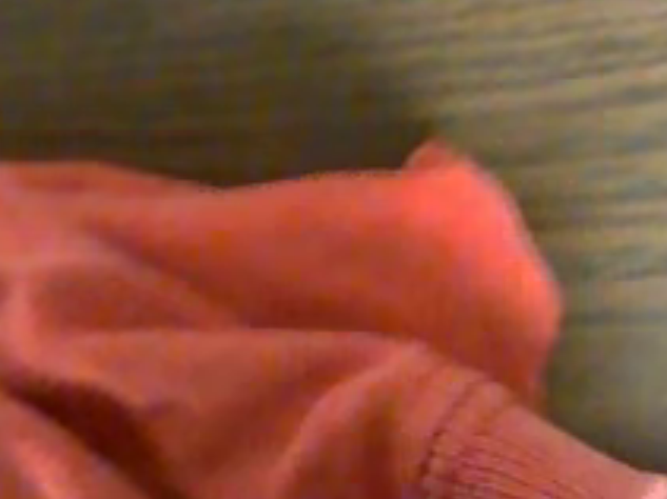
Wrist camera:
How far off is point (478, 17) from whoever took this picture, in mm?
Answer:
Its depth is about 150 millimetres.
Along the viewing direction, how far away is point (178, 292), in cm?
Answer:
Close to 12.8 centimetres.
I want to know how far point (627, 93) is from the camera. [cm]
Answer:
14.7 centimetres.
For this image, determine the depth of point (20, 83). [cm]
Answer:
Maybe 17.2 centimetres.
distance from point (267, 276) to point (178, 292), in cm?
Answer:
Estimated: 1.1 centimetres.
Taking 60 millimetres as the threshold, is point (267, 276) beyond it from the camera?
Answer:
yes
